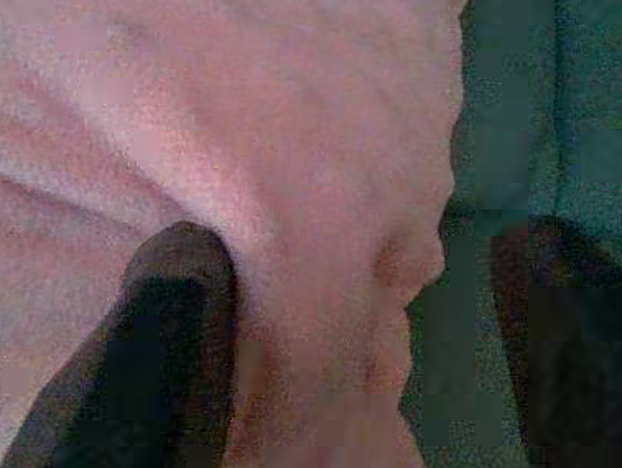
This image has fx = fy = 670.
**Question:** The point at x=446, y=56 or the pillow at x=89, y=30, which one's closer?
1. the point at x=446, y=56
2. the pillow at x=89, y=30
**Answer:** 2

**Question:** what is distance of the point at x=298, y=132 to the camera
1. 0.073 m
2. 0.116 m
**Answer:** 2

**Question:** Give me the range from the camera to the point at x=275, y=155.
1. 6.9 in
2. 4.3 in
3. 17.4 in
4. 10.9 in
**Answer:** 2

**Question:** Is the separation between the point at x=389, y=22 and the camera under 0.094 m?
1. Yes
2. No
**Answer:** 2

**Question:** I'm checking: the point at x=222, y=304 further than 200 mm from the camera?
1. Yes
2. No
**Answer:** 2

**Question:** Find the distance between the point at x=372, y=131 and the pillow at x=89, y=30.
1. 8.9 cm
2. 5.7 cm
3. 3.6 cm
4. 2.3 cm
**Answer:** 2

